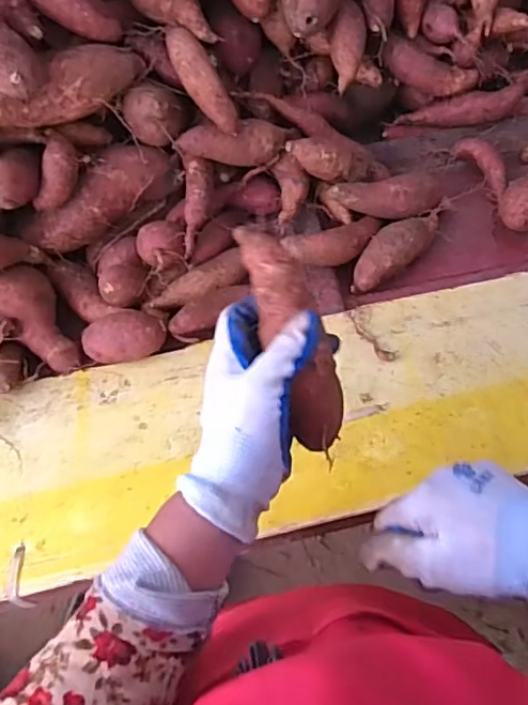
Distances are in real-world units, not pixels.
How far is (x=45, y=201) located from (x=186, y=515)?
1.363ft

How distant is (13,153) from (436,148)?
507mm

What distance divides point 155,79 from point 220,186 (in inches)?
5.37

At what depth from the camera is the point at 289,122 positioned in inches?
27.79

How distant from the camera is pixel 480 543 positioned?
13.60 inches

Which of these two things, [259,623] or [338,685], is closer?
[338,685]

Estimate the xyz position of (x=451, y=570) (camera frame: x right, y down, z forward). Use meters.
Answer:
(0.110, 0.125, 0.354)

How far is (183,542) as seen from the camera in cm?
35.2

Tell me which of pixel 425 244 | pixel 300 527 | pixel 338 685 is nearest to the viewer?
pixel 338 685

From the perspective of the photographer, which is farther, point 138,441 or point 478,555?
point 138,441

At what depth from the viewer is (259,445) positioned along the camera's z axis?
36.2 centimetres

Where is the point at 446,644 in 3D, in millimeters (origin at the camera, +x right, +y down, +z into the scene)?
(79, 123, 265)

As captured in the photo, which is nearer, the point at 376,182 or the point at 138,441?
the point at 138,441

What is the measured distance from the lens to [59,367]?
656 mm

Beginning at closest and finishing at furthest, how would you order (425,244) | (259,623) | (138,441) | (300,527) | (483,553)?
1. (483,553)
2. (259,623)
3. (300,527)
4. (138,441)
5. (425,244)

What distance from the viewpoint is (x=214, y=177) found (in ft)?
2.220

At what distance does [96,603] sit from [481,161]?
639 mm

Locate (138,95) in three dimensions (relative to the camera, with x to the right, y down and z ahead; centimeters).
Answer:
(-13.0, -27.2, 62.2)

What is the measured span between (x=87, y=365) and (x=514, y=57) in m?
0.716

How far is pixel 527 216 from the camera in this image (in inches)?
25.53

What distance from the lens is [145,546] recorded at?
360 millimetres

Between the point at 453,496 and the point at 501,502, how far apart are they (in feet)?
0.093

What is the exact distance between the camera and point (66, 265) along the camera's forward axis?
691 millimetres
